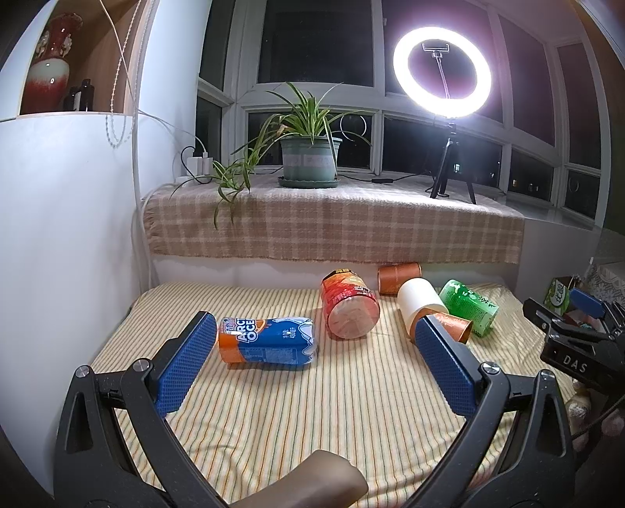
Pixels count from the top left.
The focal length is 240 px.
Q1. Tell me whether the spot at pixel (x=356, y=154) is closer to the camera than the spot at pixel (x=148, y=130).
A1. no

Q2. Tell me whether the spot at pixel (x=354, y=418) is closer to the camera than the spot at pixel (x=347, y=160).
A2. yes

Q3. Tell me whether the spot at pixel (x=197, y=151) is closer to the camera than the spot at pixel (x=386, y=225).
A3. no

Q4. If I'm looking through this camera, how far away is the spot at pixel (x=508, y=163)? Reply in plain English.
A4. It's 107.3 cm away.

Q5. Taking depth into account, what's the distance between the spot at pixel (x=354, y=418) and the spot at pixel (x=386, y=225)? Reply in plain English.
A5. ~34.8 cm

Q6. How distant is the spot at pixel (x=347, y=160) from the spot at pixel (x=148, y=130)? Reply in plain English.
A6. Best guess: 96.4 cm.

